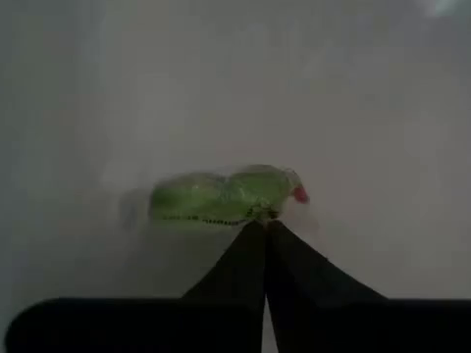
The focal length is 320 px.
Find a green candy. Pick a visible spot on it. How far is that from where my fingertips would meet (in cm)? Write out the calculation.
Where the fingertips would meet: pixel (265, 231), depth: about 10.9 cm
Green candy: pixel (223, 196), depth: about 11.8 cm
Ahead = object depth - fingertip depth = 11.8 - 10.9 = 0.9 cm
Right of the fingertips: about -1.5 cm
Down from the fingertips: about -1.1 cm
Total distance = sqrt(ahead^2 + right^2 + down^2) = sqrt(0.9^2 + (-1.5)^2 + (-1.1)^2) = 2.1 cm
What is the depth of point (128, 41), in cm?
12.3
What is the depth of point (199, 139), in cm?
12.4
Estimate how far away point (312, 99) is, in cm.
13.4
